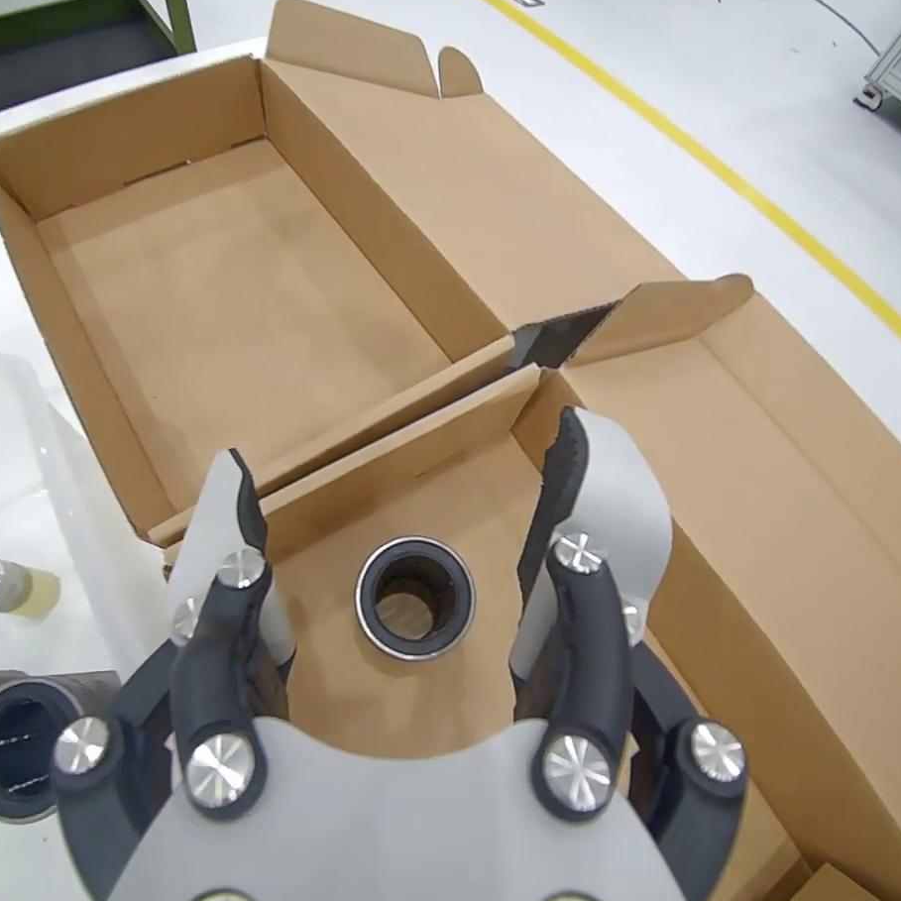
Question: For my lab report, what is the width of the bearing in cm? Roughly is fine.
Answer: The bearing: about 5 cm.

